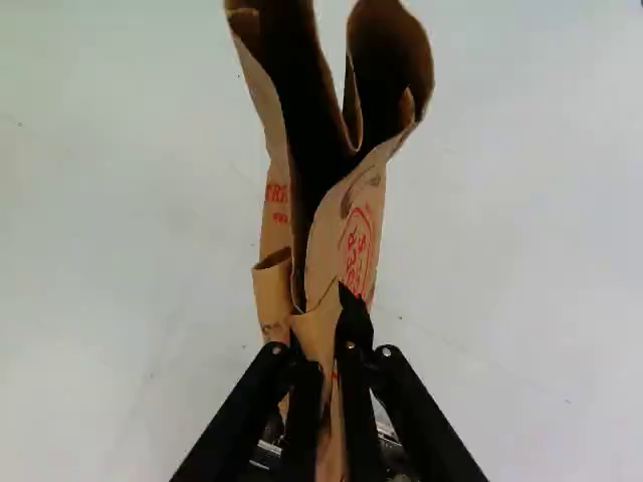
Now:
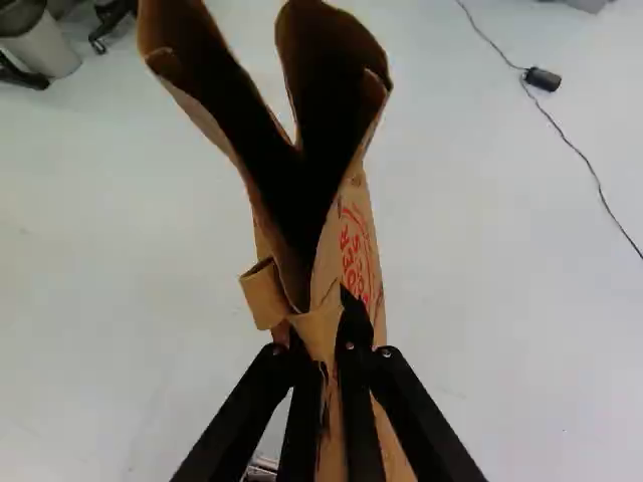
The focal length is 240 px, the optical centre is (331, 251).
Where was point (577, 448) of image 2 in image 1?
[576, 419]
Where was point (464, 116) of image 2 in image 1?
[559, 31]
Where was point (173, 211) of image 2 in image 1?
[182, 117]
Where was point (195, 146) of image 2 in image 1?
[207, 30]
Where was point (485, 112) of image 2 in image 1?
[586, 31]
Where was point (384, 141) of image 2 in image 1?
[451, 49]
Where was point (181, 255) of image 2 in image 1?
[193, 173]
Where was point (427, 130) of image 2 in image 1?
[509, 41]
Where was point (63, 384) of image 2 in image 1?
[80, 296]
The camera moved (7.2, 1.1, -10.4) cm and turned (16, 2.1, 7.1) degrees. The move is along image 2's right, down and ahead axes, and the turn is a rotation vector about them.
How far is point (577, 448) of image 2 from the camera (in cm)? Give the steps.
Match in image 1: (576, 419)
Lens distortion: too large to triangulate
Estimated depth ≈ 71.1 cm
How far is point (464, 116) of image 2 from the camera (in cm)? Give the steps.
Match in image 1: (559, 31)
Lens distortion: too large to triangulate
Estimated depth ≈ 123.9 cm
